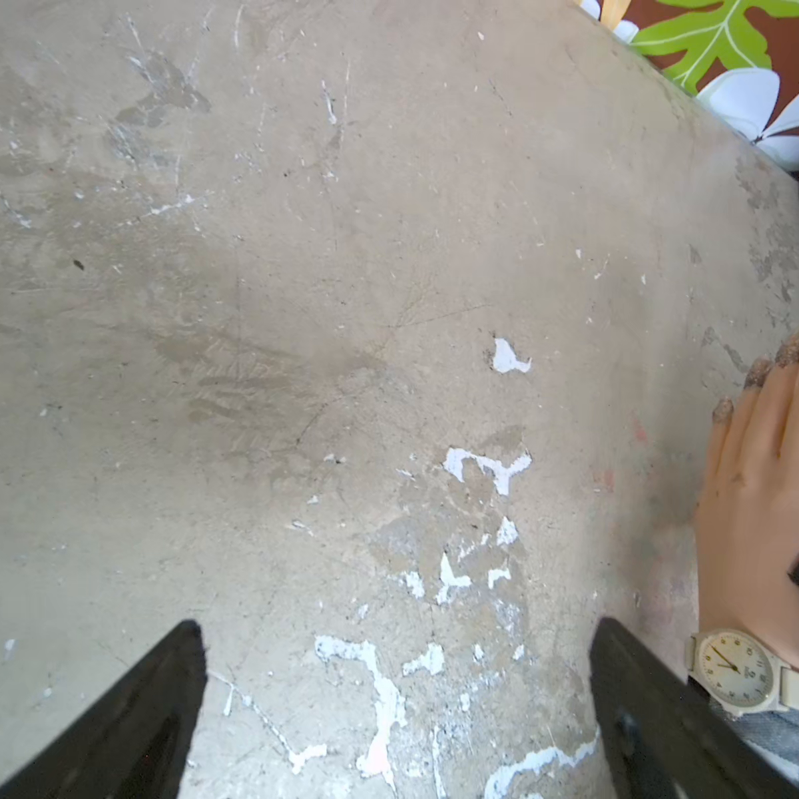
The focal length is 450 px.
### For alignment with the watch, how should the TCP move sideways and vertically in the tool frame in centimetres? A rough figure will do.
Translate 15 centimeters to the right and 11 centimeters down.

### How much more forward travel do the fingers need to be level with the watch in centimetres? A rough figure will do.
Around 7 centimeters forward.

